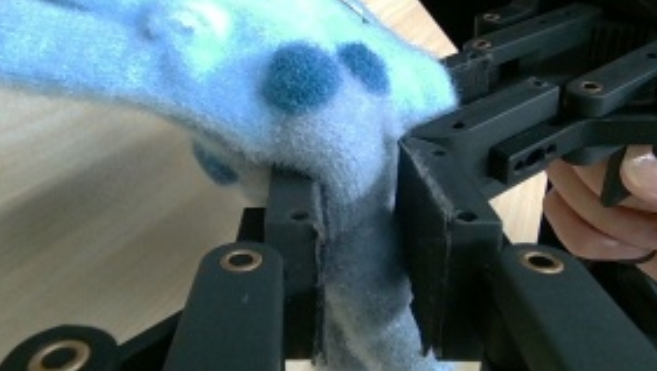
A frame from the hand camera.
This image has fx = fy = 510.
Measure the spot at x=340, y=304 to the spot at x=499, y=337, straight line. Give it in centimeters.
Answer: Straight line: 3.1 centimeters.
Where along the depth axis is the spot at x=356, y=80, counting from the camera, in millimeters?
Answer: It's 99 millimeters away.
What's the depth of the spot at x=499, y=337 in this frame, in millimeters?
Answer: That's 71 millimeters.
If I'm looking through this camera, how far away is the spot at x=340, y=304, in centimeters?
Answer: The camera is 9.3 centimeters from the spot at x=340, y=304.
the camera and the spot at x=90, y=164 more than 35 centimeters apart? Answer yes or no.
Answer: no
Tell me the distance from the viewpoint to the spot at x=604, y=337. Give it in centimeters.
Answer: Maybe 5.5 centimeters.
